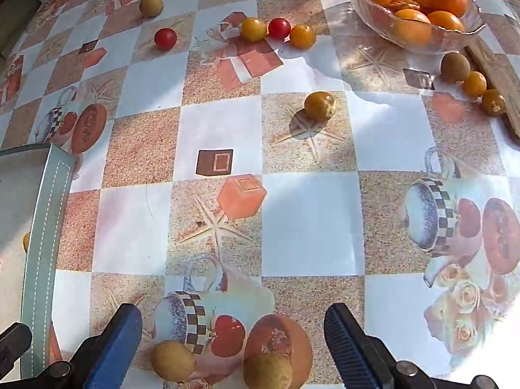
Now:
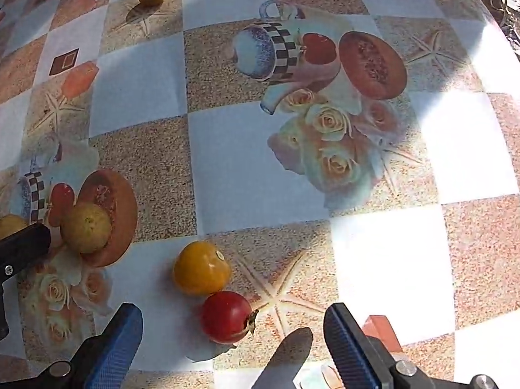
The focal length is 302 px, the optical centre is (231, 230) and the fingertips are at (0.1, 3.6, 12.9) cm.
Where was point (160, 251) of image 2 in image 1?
out of view
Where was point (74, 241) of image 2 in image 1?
out of view
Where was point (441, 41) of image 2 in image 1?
out of view
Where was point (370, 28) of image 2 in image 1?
[505, 192]
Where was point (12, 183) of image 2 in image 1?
[157, 295]
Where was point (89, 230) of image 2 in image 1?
[281, 385]
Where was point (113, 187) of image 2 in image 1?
[290, 334]
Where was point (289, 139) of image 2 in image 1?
[438, 311]
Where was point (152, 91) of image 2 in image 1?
[330, 240]
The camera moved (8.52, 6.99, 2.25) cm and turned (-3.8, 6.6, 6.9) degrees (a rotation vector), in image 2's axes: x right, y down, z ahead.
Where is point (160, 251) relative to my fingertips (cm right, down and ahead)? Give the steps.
Match in image 1: out of view, so can't triangulate
Estimated depth ≈ 14.5 cm
Right of the camera = (x - centre x) × depth / focal length = (160 - 231) × 14.5 / 302 = -3.4 cm
Down from the camera = (y - centre y) × depth / focal length = (251 - 230) × 14.5 / 302 = 1.0 cm
Offset = (right, down, depth) - fingertips = (-3.4, 1.0, 14.5) - (0.1, 3.6, 12.9) = (-3.5, -2.6, 1.6) cm
Would the fingertips close on that exact spot? no
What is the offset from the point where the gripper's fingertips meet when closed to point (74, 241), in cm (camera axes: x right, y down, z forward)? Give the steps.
Match in image 1: out of view, so can't triangulate
Estimated depth ≈ 13.1 cm
Right of the camera ≈ -7.5 cm
Down from the camera ≈ 0.5 cm
Offset = (right, down, depth) - fingertips = (-7.5, 0.5, 13.1) - (0.1, 3.6, 12.9) = (-7.6, -3.1, 0.2) cm
Would the fingertips close on that exact spot? no
